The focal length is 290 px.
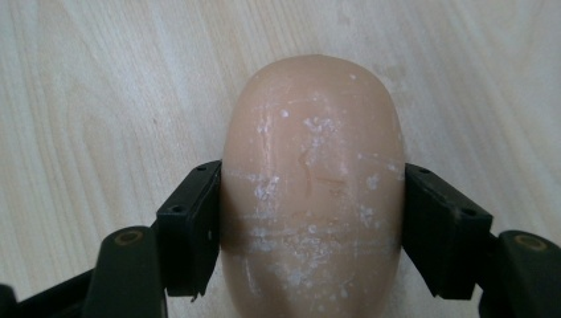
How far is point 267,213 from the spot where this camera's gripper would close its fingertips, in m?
0.044

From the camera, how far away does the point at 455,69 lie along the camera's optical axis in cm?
11.0

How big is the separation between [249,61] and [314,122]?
2.07 inches

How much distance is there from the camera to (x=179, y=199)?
0.070 m

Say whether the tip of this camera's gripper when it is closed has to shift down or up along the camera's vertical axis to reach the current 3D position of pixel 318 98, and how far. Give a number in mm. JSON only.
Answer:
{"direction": "up", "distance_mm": 22}

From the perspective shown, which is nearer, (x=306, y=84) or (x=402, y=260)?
(x=306, y=84)

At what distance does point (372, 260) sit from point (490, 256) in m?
0.026

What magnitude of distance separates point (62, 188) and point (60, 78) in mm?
43

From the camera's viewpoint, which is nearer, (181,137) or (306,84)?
(306,84)

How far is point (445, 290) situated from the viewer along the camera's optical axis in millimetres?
69

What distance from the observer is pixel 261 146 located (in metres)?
0.074

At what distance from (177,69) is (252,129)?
5.5 centimetres

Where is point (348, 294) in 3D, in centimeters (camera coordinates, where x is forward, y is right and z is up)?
(6.9, 1.7, -3.3)

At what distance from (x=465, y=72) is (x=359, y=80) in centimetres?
6.0

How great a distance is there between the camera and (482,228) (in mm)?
63

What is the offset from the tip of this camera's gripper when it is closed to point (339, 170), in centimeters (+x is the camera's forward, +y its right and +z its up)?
(-4.2, 0.6, 0.4)

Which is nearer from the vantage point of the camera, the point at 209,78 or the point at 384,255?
the point at 384,255

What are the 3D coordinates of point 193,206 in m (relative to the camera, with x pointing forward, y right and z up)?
(0.067, -0.020, -0.011)

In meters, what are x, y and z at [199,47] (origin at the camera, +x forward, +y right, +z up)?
(0.112, -0.031, 0.043)

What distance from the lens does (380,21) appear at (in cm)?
11.1

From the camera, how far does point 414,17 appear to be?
110mm

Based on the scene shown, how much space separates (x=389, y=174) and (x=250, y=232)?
0.130ft

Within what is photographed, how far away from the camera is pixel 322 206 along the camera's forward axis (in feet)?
0.227

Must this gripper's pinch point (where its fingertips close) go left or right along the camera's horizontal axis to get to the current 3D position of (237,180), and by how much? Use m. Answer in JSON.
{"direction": "left", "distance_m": 0.020}

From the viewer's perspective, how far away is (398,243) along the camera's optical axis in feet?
0.267
